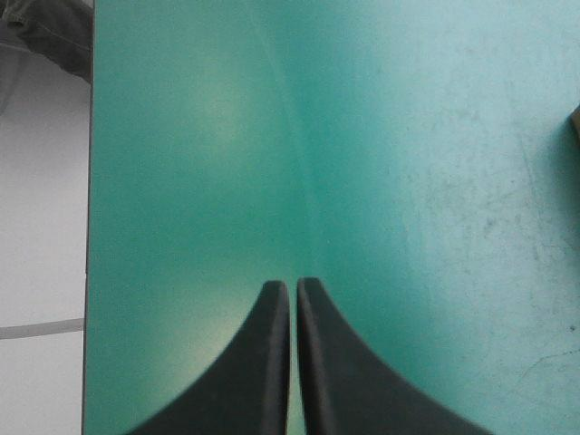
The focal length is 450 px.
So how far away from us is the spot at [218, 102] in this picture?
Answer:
Looks like 39.2 centimeters.
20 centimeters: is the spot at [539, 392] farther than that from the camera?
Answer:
Yes.
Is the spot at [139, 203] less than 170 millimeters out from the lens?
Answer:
No.
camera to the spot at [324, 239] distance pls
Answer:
The depth is 34.2 centimeters.
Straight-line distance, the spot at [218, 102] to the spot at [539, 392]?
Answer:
~31.8 centimeters
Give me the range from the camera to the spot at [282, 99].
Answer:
Somewhere near 37.7 centimeters.
